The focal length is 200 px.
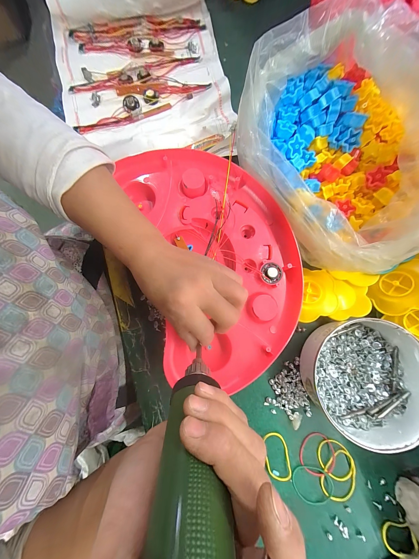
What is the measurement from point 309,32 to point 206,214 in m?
0.222

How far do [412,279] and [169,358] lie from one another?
0.323 m

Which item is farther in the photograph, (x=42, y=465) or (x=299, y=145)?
(x=299, y=145)

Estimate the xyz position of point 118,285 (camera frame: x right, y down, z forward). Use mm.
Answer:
(-140, 10, 303)

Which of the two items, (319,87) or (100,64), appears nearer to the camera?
(319,87)

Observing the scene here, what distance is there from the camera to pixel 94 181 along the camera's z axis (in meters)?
0.197

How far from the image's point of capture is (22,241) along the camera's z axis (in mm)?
172

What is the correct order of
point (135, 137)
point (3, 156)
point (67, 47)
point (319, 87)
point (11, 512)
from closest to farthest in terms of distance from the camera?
point (11, 512)
point (3, 156)
point (319, 87)
point (135, 137)
point (67, 47)

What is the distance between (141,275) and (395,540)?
443 millimetres

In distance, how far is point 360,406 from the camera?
0.254 metres

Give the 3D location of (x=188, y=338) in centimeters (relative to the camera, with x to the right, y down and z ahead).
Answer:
(-2.3, 6.6, 22.2)

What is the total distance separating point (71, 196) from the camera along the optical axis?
0.195 m

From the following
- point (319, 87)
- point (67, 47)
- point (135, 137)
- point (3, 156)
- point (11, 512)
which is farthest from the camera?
point (67, 47)

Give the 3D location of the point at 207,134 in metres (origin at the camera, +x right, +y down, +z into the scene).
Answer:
(-0.003, -0.250, 0.340)

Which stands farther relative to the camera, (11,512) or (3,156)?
(3,156)

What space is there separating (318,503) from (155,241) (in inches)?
15.14

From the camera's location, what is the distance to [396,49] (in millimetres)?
191

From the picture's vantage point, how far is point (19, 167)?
0.192m

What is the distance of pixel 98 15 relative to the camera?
38.0cm

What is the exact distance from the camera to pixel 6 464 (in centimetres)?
12.1

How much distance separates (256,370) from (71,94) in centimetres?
54.4

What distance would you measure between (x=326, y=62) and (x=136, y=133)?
286mm

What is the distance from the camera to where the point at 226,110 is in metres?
0.345
